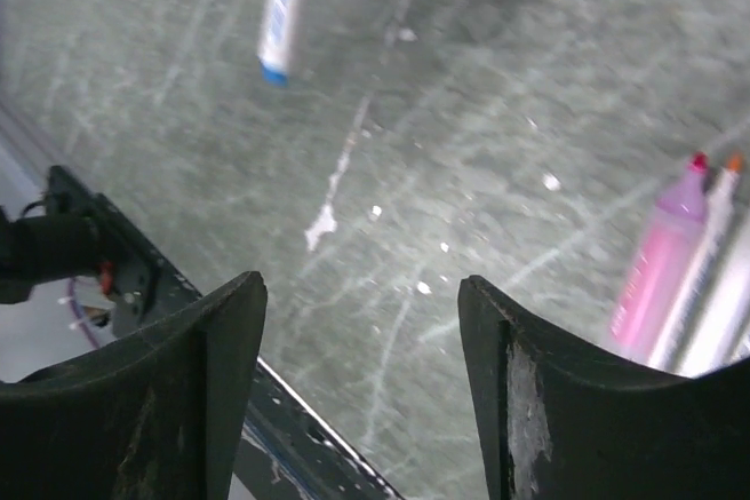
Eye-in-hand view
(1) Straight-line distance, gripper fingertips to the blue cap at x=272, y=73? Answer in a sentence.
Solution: The blue cap at x=272, y=73 sits 100 mm from the gripper's fingertips.
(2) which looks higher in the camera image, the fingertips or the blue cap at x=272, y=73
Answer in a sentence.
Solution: In the camera image, the blue cap at x=272, y=73 appears higher than the fingertips.
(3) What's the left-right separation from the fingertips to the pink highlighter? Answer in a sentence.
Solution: In the left-right direction, the pink highlighter is displaced from the claw by 122 mm to the right.
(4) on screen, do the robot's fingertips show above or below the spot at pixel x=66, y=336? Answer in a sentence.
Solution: The robot's fingertips appear above the spot at pixel x=66, y=336 in the photo.
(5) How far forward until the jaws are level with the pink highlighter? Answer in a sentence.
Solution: The gripper's remaining advance to be level with the pink highlighter is 44 mm.
